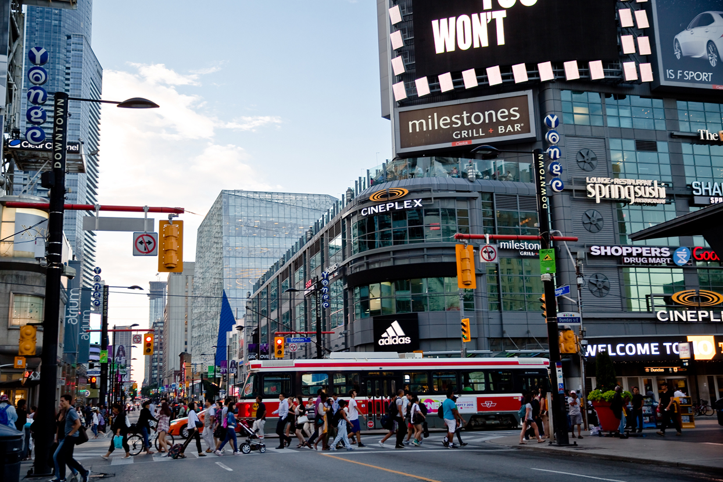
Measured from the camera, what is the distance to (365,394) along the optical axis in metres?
33.1

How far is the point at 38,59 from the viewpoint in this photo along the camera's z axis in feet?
135

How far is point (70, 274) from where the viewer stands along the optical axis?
168 ft

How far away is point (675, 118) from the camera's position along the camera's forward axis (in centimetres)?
5762

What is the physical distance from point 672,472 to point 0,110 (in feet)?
121

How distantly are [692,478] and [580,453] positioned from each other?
5617 millimetres

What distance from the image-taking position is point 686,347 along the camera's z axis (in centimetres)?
3241

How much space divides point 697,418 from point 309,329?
124 feet

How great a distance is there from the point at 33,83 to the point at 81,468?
3242 centimetres

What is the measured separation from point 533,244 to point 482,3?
21.1 meters

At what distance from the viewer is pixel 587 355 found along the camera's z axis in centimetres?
5006

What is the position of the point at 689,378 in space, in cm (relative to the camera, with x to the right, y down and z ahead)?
(2461, 1035, 5203)

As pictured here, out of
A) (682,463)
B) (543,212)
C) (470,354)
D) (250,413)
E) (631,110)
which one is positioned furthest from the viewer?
(631,110)

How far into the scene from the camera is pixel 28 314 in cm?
4041

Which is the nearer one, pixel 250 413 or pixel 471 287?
pixel 471 287

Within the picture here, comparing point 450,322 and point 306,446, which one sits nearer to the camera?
point 306,446

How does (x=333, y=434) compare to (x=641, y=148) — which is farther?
(x=641, y=148)

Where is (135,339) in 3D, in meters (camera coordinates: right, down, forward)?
(-22.44, 9.79, 68.62)

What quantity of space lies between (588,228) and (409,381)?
2695 cm

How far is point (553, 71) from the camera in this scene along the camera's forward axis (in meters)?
56.3

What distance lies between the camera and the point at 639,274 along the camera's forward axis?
54.6 m

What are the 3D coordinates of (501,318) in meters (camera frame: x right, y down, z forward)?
(10.62, 5.92, 52.62)

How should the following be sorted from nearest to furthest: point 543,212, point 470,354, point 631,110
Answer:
point 543,212 < point 470,354 < point 631,110
